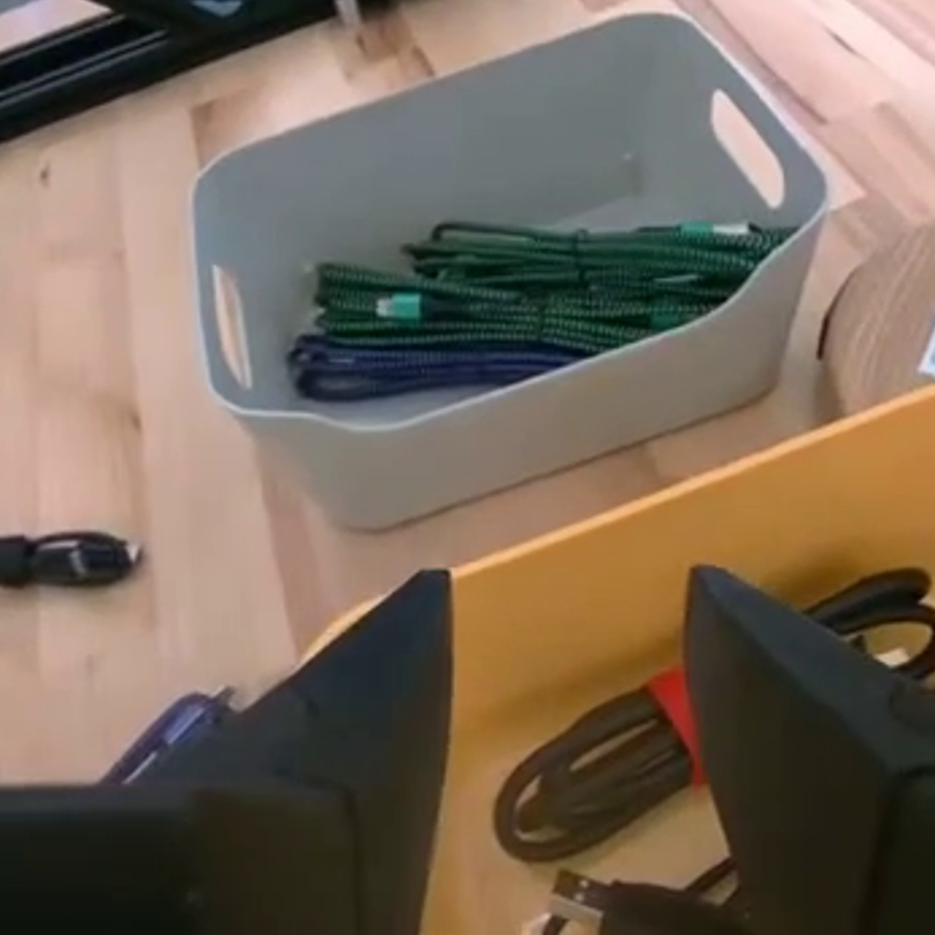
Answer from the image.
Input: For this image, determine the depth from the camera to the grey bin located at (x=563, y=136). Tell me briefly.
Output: 35.1 centimeters or so.
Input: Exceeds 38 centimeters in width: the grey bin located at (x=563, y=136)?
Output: no
